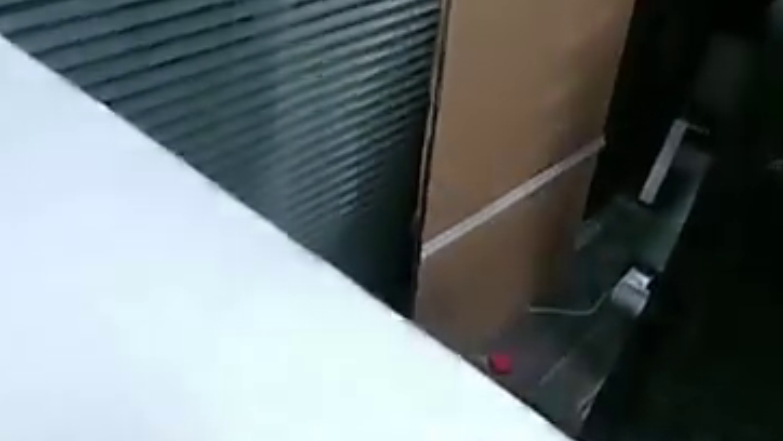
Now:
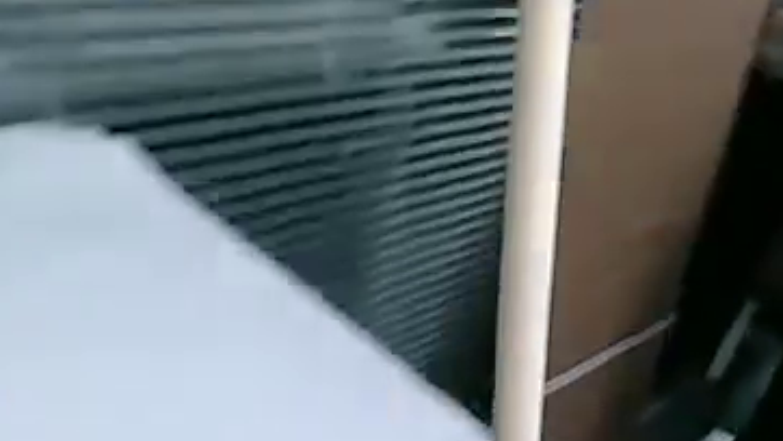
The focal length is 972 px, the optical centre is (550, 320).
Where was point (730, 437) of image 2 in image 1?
[646, 279]
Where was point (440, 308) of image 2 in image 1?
[348, 147]
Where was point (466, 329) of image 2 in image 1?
[379, 169]
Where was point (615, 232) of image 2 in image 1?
[532, 57]
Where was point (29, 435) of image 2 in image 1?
out of view
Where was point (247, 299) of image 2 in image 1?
[96, 163]
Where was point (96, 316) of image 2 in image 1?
out of view
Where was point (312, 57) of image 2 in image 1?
out of view
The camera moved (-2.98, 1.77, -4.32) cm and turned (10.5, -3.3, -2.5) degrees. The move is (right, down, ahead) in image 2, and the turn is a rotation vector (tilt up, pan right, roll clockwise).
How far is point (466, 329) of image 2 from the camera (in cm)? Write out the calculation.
Same point in image 1: (379, 169)
Lens distortion: small
With the camera's turn undone = (379, 169) rotated by (-10.5, 3.3, 2.5) degrees = (441, 343)
Disparity in x = 441 − 466 = -25 px
Pixels from centre = 441 − 550 = -109 px
Depth = (focal length × move right − pixels from centre × move ahead) ÷ disparity = (972 × (-2.98) − (-109) × (-4.32)) ÷ (-25) = (-2896.56 − 470.88) ÷ (-25) = -3367.44 ÷ (-25) = 134.7 cm
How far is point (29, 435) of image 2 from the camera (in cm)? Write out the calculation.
Same point in image 1: out of view, so can't triangulate
Estimated depth ≈ 47.9 cm
